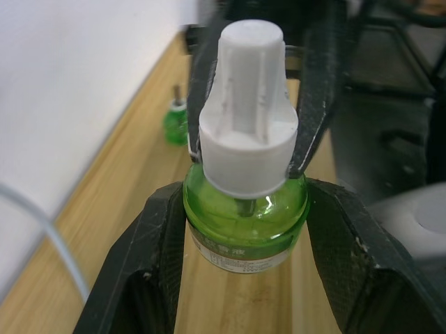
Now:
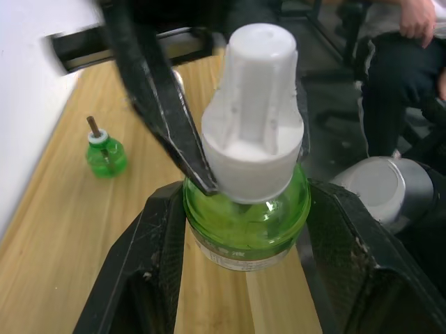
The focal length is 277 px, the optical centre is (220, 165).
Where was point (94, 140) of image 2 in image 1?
[174, 108]
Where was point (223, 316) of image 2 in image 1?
[263, 295]
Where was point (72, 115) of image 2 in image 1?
[153, 83]
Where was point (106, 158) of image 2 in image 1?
[181, 126]
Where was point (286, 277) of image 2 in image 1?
hidden
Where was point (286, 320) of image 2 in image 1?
[325, 316]
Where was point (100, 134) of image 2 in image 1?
[181, 103]
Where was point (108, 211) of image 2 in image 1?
[173, 174]
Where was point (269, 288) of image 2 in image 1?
[313, 282]
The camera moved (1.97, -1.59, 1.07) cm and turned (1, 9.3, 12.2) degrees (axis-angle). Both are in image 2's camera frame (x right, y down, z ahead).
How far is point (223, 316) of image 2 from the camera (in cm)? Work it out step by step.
In image 1: (263, 295)
Lens distortion: small
With the camera's turn undone = (263, 295) rotated by (-1, -9.3, -12.2) degrees = (245, 291)
Parallax in y = 291 − 316 = -25 px
Pixels from centre = 291 − 165 = 126 px
Depth = (focal length × move down − pixels from centre × move ahead) ÷ parallax = (277 × (-1.59) − 126 × 1.07) ÷ (-25) = (-440.43 − 134.82) ÷ (-25) = -575.25 ÷ (-25) = 23.0 cm
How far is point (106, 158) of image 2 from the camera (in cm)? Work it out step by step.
In image 1: (181, 126)
Lens distortion: small
With the camera's turn undone = (181, 126) rotated by (-1, -9.3, -12.2) degrees = (127, 144)
Parallax in x = 127 − 106 = 21 px
Pixels from centre = 127 − 220 = -93 px
Depth = (focal length × move right − pixels from centre × move ahead) ÷ parallax = (277 × 1.97 − (-93) × 1.07) ÷ 21 = (545.69 − (-99.51)) ÷ 21 = 645.2 ÷ 21 = 30.7 cm
